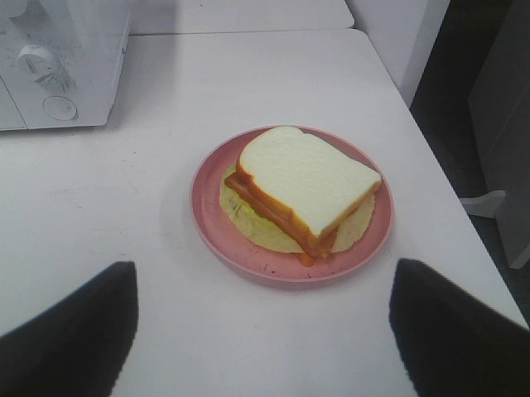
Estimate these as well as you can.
(1) gripper to the sandwich at pixel (302, 190): go left or go right?
Solution: Right
(2) Teleop check — nudging the hand 600 millimetres forward, would it still be short of the sandwich at pixel (302, 190)? Yes or no?
Solution: No
(3) Gripper needs to go left or right to reach the round pink plate at pixel (206, 212)?
Solution: Left
(4) How much distance separates the camera from the round pink plate at pixel (206, 212), in mm? Roughly is fine. Don't use digits.
Solution: Four hundred thirty-two millimetres
